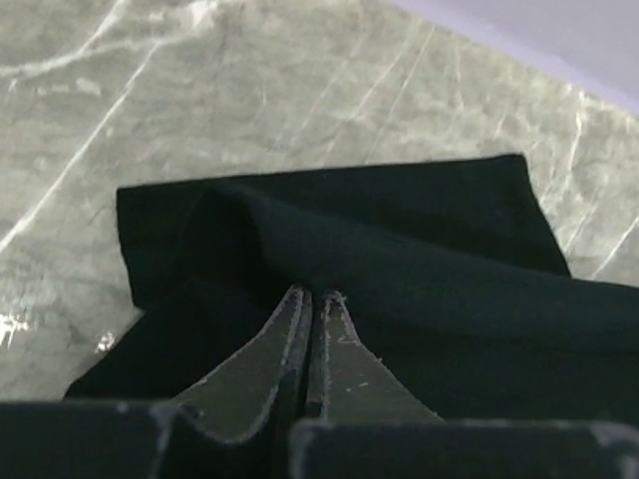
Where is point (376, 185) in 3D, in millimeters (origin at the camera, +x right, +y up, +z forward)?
(25, 24, 270)

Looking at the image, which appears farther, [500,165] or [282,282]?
[500,165]

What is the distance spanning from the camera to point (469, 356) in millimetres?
265

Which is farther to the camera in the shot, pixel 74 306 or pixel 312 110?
pixel 312 110

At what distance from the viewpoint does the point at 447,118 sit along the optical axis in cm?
29.3

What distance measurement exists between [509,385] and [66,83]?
21.9cm

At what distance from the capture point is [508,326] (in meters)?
0.27

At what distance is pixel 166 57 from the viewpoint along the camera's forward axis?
0.801 feet

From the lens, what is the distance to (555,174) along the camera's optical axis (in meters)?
0.32

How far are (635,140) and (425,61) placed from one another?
143mm

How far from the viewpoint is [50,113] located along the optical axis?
0.22m

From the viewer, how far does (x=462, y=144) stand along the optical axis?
0.29m

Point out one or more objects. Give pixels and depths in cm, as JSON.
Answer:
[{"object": "bunched cloth", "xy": [548, 320], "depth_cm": 27.2}]

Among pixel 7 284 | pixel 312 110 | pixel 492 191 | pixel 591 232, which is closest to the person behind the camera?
pixel 7 284

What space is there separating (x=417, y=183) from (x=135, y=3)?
14.0 cm

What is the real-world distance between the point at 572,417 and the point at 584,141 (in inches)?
5.78

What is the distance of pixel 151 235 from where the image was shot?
0.23m

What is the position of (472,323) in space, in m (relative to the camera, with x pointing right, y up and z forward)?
(0.065, -0.036, 0.260)
